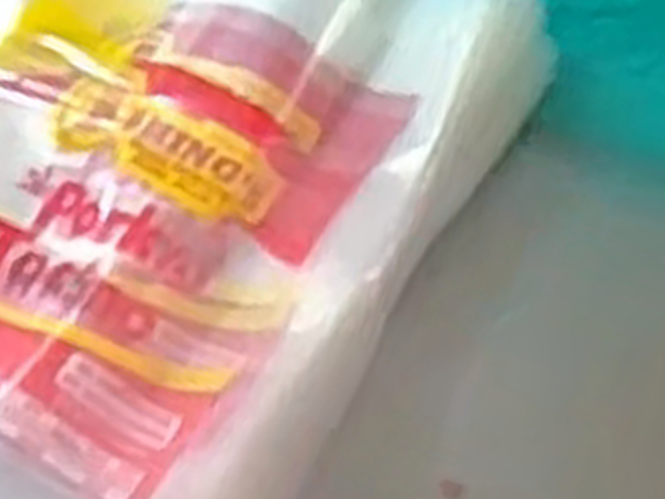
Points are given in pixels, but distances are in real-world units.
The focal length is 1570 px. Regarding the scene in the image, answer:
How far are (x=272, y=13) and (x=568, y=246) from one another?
11.0cm

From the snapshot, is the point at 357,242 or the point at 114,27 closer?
the point at 357,242

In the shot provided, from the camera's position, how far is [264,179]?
0.429 meters

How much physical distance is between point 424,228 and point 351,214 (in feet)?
0.076

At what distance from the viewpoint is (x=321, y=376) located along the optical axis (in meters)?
0.406

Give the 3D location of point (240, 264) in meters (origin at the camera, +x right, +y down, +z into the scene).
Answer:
(-0.024, 0.004, 0.417)

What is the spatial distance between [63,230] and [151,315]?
37 millimetres

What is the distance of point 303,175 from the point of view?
434mm

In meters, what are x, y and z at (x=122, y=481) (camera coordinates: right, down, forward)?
(-0.051, 0.057, 0.396)

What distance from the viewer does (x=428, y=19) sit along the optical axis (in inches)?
17.81

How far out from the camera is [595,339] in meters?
0.442

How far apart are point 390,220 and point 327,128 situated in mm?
37

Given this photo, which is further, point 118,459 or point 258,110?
point 258,110

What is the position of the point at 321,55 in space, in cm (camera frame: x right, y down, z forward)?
(-0.3, -5.6, 45.0)

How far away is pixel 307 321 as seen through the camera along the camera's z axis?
1.335 feet

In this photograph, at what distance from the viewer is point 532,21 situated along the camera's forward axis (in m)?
0.445

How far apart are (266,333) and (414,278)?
0.052 m

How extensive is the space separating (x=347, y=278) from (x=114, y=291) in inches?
2.37

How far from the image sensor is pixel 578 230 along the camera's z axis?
456 millimetres

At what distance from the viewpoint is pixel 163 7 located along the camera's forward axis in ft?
1.533
